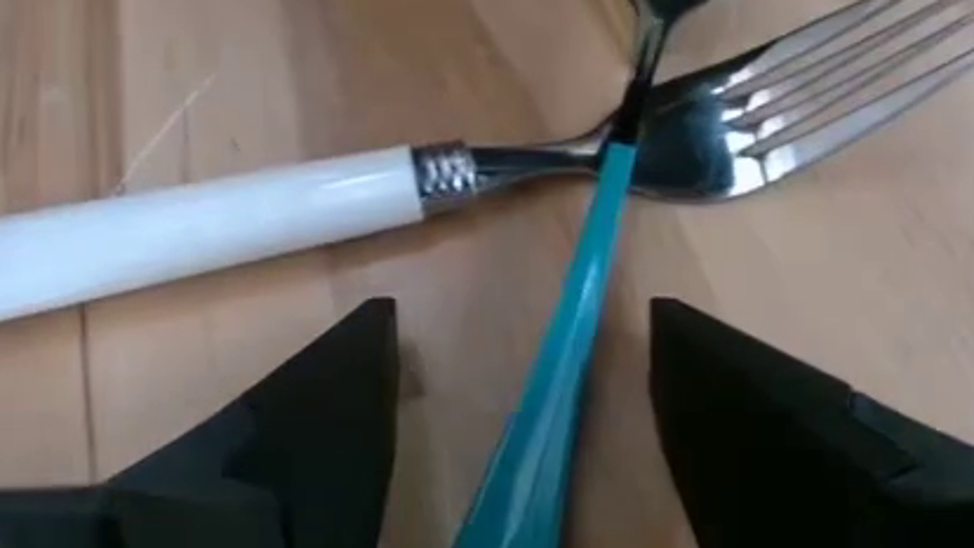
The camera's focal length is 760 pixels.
in-plane offset from the gripper's centerline to the white-handled fork @ x=165, y=231: Left by 4.7 centimeters and up by 1.9 centimeters.
